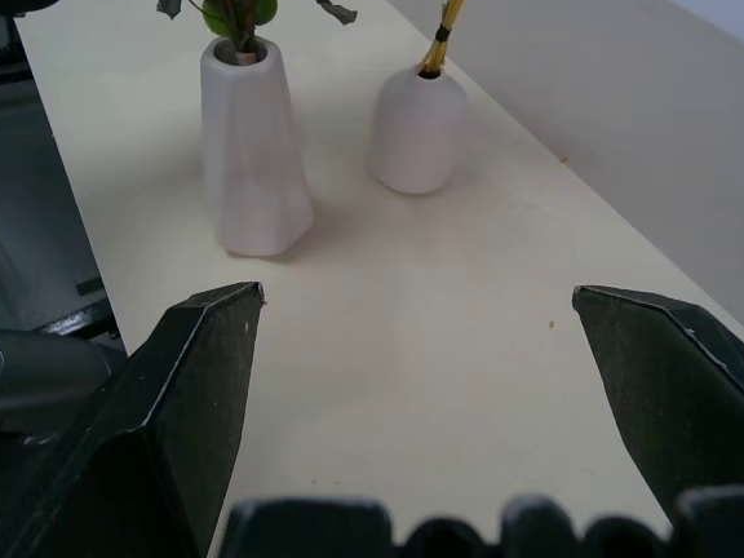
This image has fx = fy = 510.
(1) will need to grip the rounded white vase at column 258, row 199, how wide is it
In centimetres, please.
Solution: Looks like 5.8 cm.
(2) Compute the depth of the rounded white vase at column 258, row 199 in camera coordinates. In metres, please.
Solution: The camera is 0.309 m from the rounded white vase at column 258, row 199.
